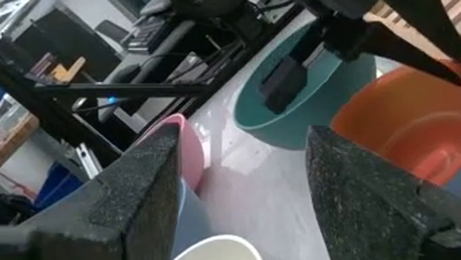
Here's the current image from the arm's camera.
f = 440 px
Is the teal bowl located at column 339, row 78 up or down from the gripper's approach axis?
Down.
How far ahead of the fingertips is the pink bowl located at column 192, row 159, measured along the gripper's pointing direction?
35.5 cm.
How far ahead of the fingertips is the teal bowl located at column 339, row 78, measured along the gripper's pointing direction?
22.0 cm.
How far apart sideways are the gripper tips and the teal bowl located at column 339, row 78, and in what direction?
Right by 9.3 cm.
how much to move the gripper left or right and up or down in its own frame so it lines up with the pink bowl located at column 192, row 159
Left by 2.8 cm, down by 22.8 cm.
